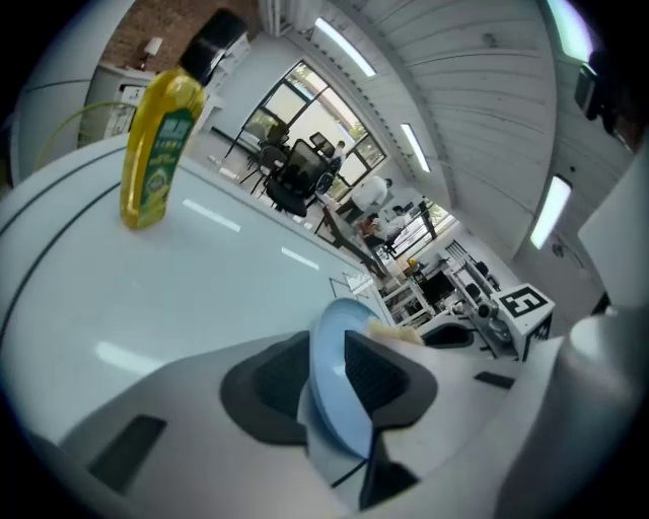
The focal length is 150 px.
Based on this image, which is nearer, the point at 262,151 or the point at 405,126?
the point at 262,151

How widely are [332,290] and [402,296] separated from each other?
3.820m

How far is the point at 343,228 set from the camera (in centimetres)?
148.9

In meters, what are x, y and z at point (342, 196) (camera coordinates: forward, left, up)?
(4.767, -0.550, 2.037)

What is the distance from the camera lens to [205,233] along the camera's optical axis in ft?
0.581

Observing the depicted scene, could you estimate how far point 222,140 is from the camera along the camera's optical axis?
2.442 m

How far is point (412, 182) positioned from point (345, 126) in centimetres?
284.4

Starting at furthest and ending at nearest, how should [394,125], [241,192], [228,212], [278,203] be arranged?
[394,125], [278,203], [241,192], [228,212]

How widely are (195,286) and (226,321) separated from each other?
50 millimetres

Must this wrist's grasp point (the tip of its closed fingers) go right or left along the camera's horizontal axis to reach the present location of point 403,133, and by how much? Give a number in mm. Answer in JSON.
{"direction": "right", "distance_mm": 1897}

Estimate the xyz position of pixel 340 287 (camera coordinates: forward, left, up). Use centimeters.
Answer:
(36.1, -3.5, -7.0)

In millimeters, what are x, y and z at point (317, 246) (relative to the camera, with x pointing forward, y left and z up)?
(418, 21, 32)

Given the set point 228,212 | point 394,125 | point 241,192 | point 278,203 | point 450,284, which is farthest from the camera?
point 394,125

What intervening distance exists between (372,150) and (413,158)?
47.96 inches

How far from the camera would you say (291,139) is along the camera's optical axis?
3.333 metres

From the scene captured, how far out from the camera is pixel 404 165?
4.100 m

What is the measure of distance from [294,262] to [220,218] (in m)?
0.153

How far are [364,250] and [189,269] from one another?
1.517 metres

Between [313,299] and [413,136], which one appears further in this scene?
[413,136]

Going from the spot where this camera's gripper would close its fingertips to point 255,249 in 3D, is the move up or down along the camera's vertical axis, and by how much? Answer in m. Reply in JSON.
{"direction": "up", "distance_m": 0.067}

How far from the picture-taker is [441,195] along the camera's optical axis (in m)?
3.582

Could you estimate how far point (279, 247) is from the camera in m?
0.287

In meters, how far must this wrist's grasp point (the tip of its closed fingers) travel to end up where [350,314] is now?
0.190

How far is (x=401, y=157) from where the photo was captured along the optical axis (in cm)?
389.9

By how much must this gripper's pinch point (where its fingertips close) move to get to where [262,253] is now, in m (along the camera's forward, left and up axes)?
(0.132, 0.112, 0.061)

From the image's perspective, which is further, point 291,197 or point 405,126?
point 405,126

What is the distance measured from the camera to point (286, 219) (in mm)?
386
